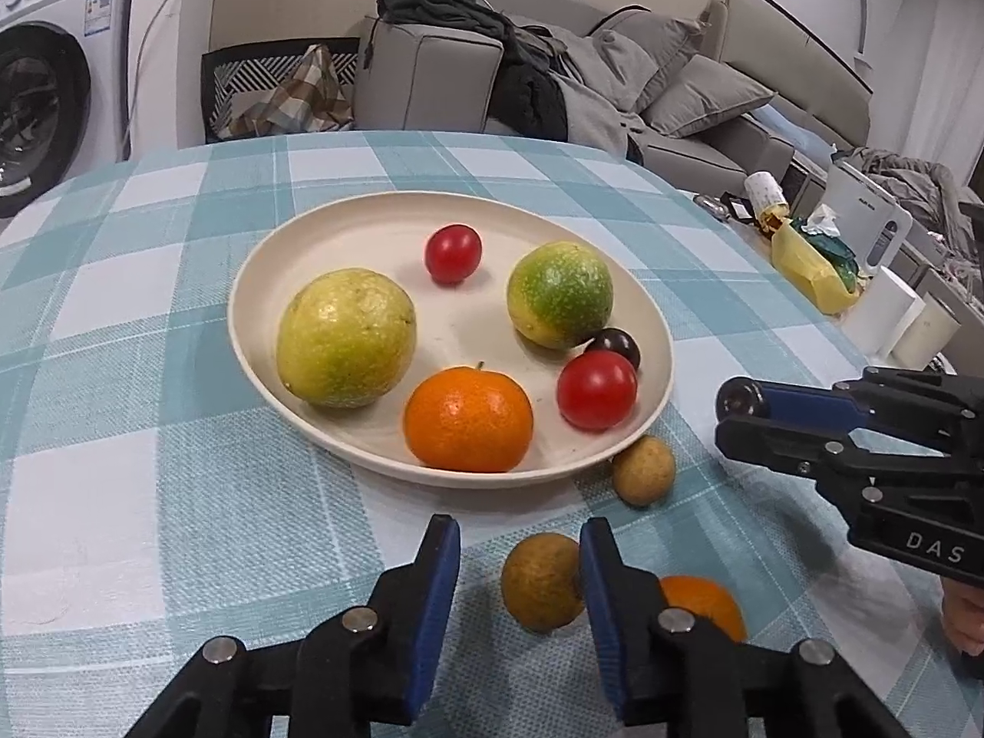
Q1. To grasp the smaller longan at (646, 469), what opening width is needed, in meters?
A1. Roughly 0.025 m.

